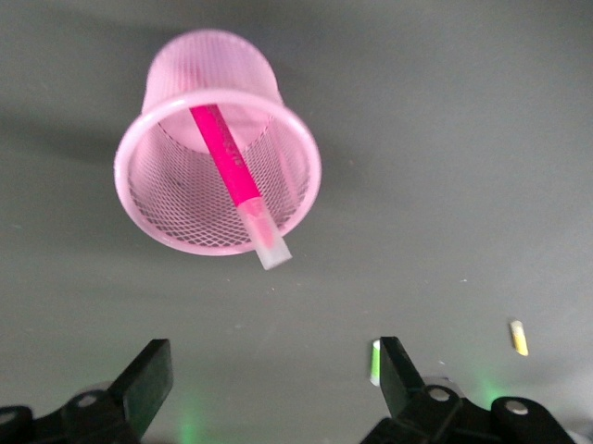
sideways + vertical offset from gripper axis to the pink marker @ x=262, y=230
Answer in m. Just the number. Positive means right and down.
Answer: (-0.01, -0.06)
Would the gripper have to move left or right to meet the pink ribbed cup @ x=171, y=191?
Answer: left
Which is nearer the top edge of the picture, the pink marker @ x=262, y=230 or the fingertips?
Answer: the pink marker @ x=262, y=230
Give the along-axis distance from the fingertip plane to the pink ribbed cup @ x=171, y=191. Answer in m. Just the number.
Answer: 0.04
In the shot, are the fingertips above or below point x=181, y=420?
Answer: above
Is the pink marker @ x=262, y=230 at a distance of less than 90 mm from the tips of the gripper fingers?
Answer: yes
